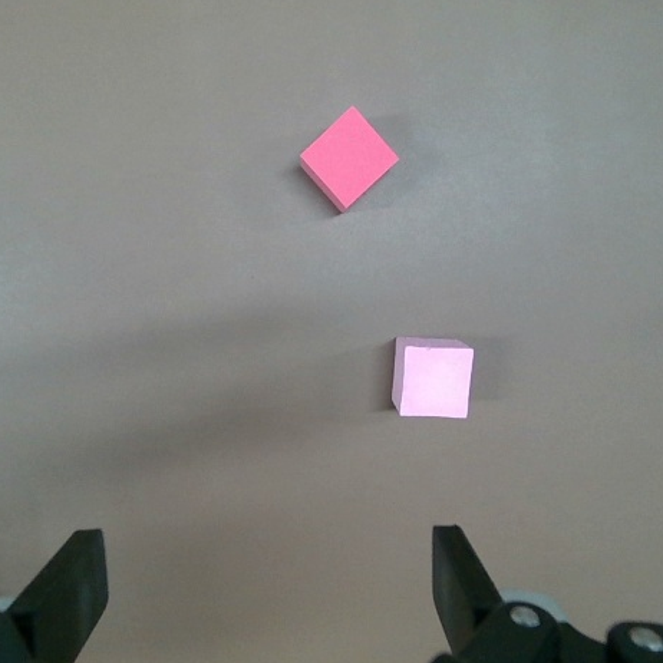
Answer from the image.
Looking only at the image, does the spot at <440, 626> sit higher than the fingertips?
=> no
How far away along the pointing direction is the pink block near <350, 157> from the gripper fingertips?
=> about 31.7 cm
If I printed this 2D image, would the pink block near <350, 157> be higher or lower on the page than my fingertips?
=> higher
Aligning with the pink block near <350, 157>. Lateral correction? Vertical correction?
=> 5.0 cm right, 16.9 cm up
